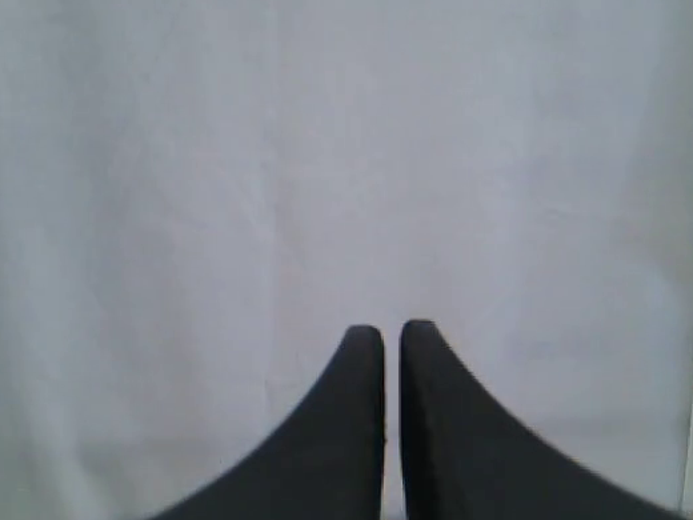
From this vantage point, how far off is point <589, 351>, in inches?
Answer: Roughly 28.5 inches
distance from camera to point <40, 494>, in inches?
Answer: Roughly 31.5 inches
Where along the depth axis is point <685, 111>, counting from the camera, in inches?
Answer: Roughly 25.9 inches
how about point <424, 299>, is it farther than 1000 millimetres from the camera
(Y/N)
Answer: N
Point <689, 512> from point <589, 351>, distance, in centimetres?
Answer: Roughly 22.1 centimetres
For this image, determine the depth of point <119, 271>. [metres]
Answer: Roughly 0.730 metres
